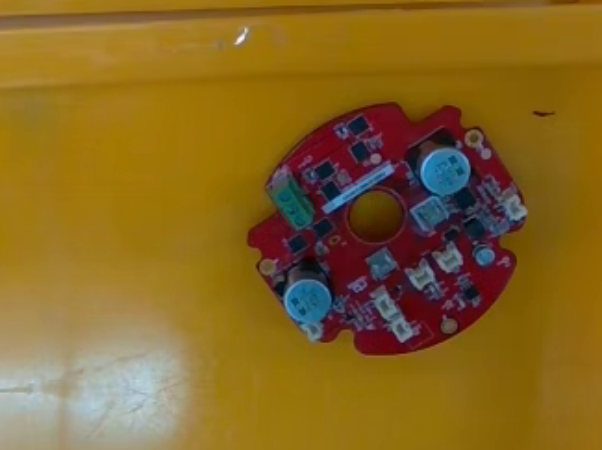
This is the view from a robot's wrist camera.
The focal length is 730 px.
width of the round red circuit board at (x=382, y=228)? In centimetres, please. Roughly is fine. 9 centimetres
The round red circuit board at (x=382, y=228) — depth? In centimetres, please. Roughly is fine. 26 centimetres
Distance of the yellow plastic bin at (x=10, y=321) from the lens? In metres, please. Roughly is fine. 0.27 metres
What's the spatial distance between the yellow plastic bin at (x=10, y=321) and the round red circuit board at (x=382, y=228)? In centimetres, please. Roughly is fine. 14 centimetres
